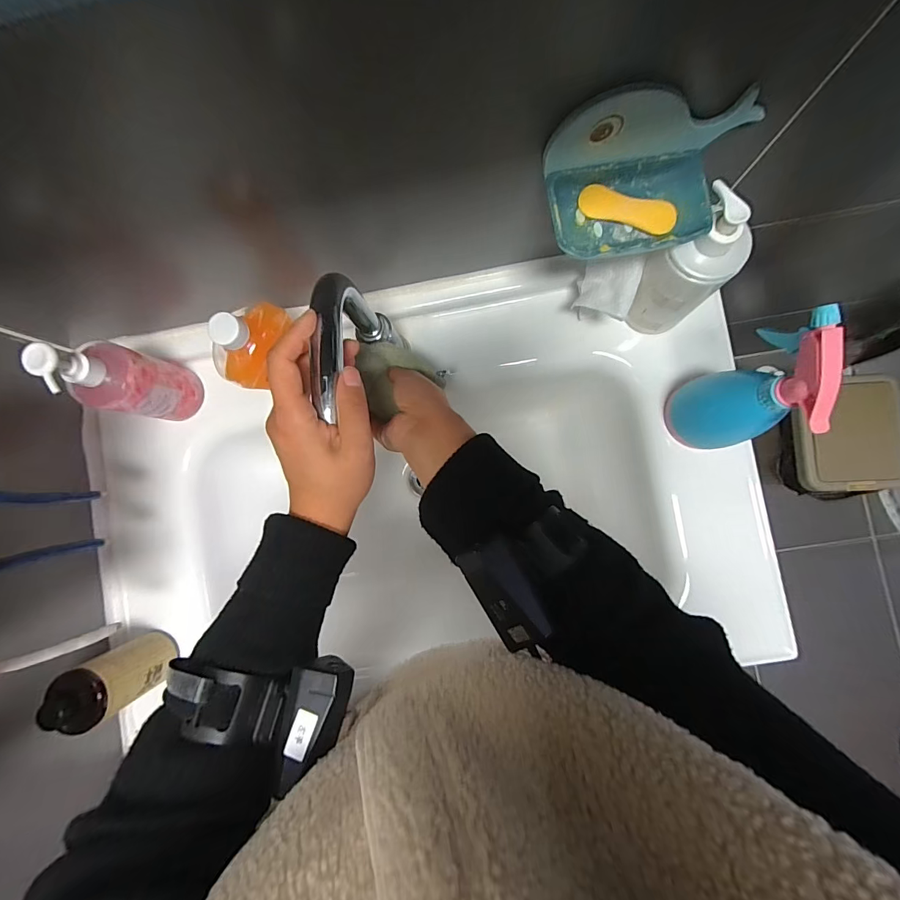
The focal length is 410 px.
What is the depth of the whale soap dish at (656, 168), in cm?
31.5
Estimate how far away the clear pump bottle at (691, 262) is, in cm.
40.2
